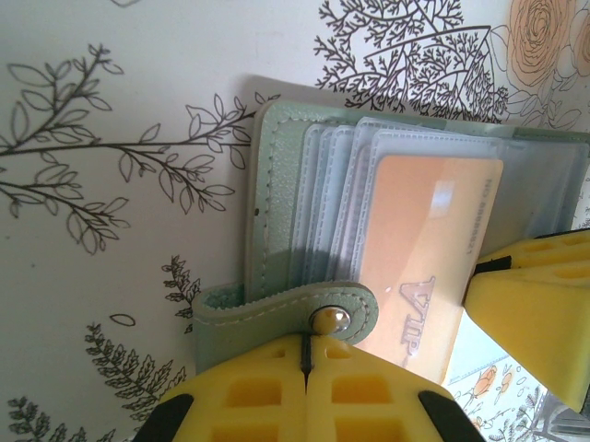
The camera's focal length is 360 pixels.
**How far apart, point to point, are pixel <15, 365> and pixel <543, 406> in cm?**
30.3 cm.

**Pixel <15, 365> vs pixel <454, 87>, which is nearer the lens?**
Pixel <15, 365>.

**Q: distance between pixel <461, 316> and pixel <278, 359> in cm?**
8.3 cm.

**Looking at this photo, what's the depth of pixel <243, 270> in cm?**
8.5 cm.

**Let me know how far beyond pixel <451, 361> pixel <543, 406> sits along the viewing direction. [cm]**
10.1 cm.

